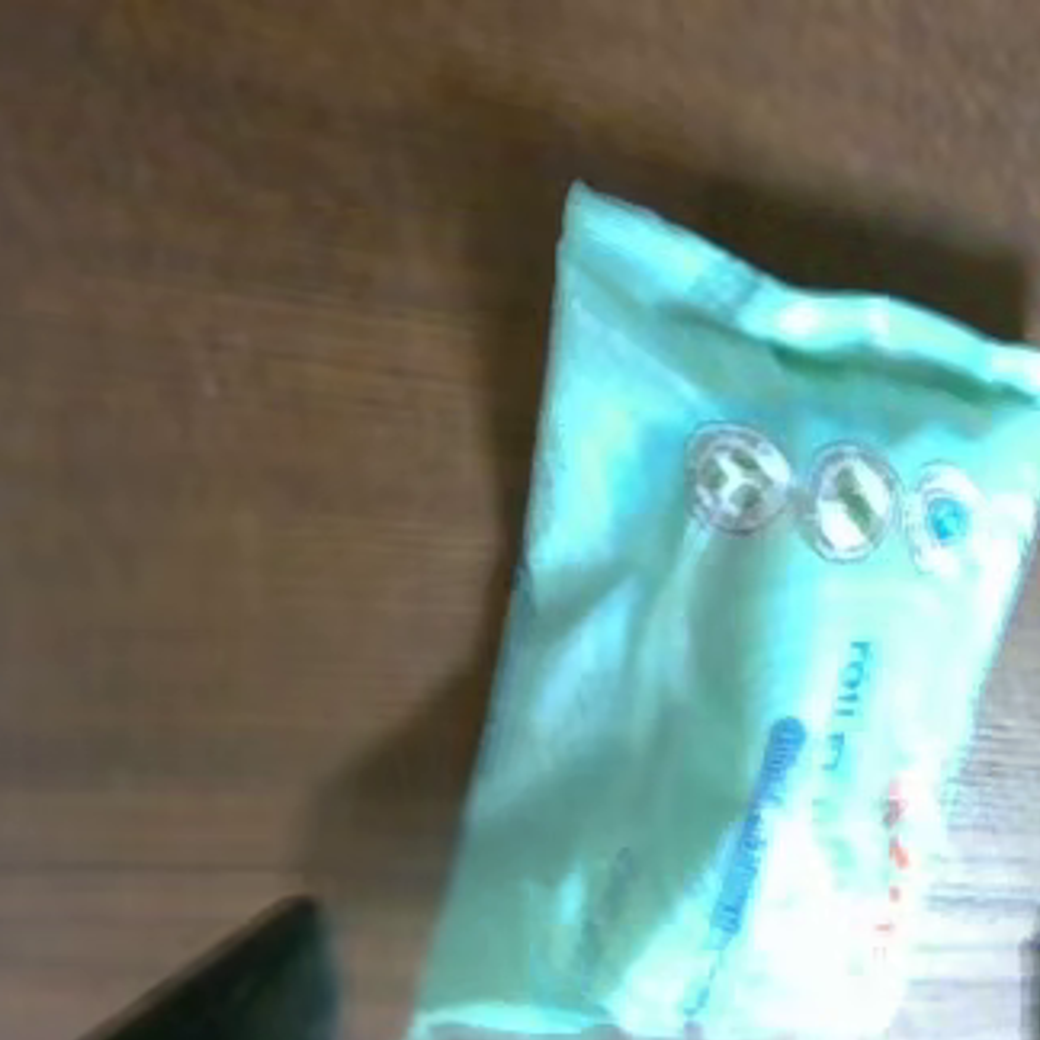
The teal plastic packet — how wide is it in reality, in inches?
About 2.5 in
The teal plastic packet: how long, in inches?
About 3.9 in
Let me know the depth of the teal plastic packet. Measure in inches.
About 5.0 in
